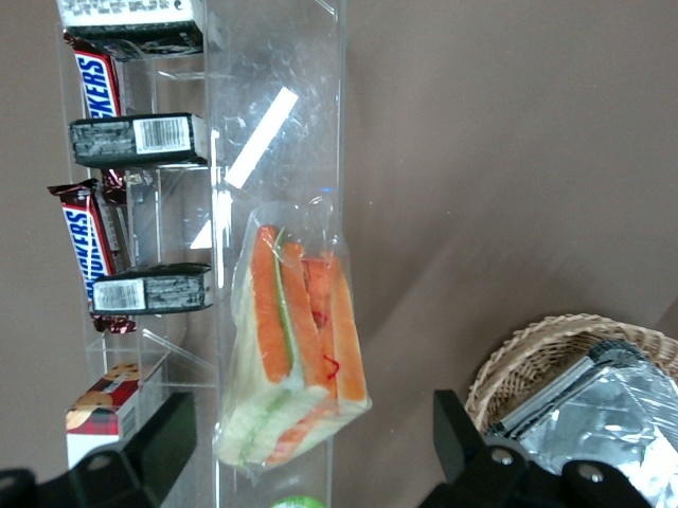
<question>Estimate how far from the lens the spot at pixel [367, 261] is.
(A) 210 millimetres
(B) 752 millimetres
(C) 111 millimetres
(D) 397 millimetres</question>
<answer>(D) 397 millimetres</answer>
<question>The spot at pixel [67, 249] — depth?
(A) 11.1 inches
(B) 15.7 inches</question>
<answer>(B) 15.7 inches</answer>
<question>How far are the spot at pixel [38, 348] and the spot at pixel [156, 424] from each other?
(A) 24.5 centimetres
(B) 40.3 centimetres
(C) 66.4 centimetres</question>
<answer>(B) 40.3 centimetres</answer>
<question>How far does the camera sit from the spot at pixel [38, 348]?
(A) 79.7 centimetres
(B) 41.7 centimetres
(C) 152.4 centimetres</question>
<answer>(B) 41.7 centimetres</answer>
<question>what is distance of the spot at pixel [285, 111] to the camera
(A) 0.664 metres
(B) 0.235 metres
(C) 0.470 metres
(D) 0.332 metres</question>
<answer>(B) 0.235 metres</answer>
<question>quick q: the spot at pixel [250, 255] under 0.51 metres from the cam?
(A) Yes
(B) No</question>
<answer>(A) Yes</answer>
